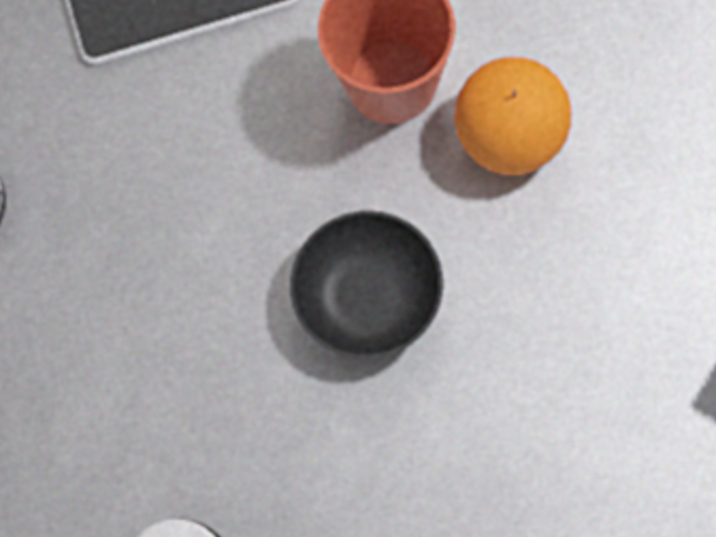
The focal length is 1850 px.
What's the depth to pixel [99, 454]? Roughly is fine. -> Around 122 centimetres
Estimate how far from the lens pixel [416, 167] is. Roughly is fine. -> Around 126 centimetres
Give me the direct distance from pixel [416, 167] to pixel [397, 350]. Roughly is fine. -> Around 14 centimetres
Camera distance of pixel [359, 90]? Roughly is fine. -> Around 119 centimetres
Depth reading at pixel [642, 116]? Roughly is fine. -> Around 126 centimetres
